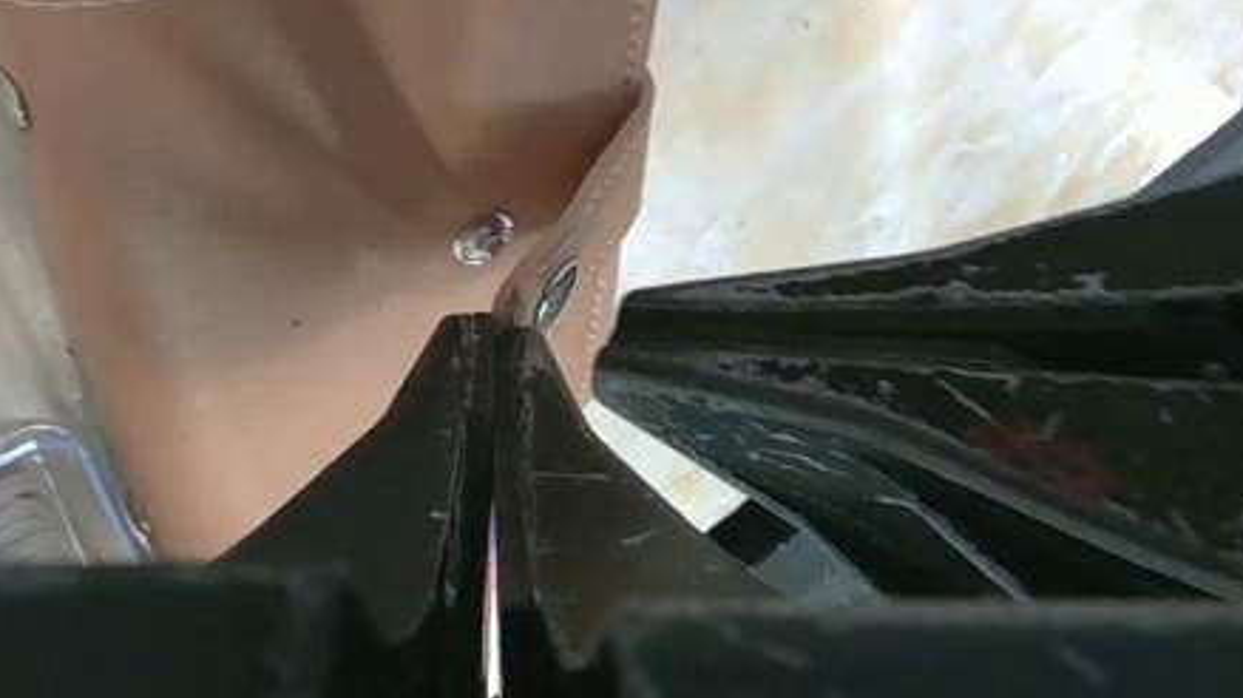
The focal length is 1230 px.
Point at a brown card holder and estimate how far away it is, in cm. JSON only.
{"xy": [339, 97], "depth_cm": 12.6}
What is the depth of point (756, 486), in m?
0.140
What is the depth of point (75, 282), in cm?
13.2
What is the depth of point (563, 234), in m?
0.144
